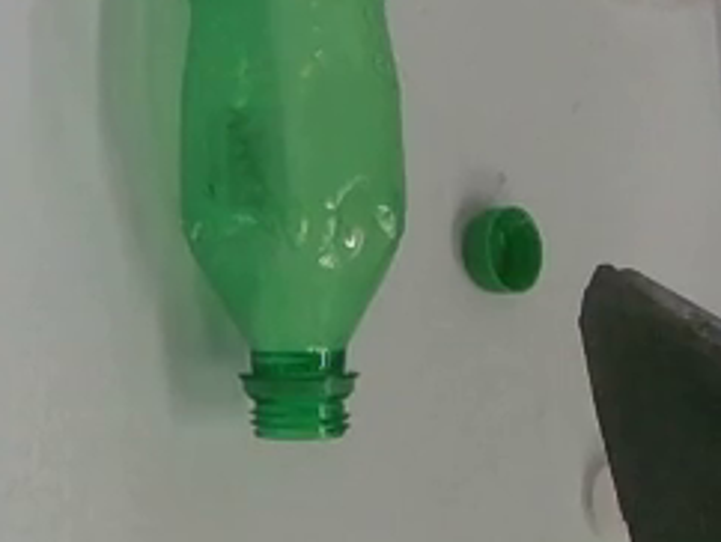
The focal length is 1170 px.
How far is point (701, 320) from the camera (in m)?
0.122
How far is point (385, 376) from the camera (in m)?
0.369
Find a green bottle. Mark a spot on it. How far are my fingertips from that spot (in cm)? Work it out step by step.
Where the fingertips would meet: pixel (242, 299), depth ≈ 14.9 cm
Green bottle: pixel (290, 90), depth ≈ 30.2 cm
Ahead = object depth − fingertip depth = 30.2 − 14.9 = 15.3 cm
Right of the fingertips ≈ 1.0 cm
Down from the fingertips ≈ -3.6 cm
Total distance = √(ahead² + right² + down²) = √(15.3² + 1.0² + (-3.6)²) = 15.7 cm
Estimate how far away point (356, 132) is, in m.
0.307
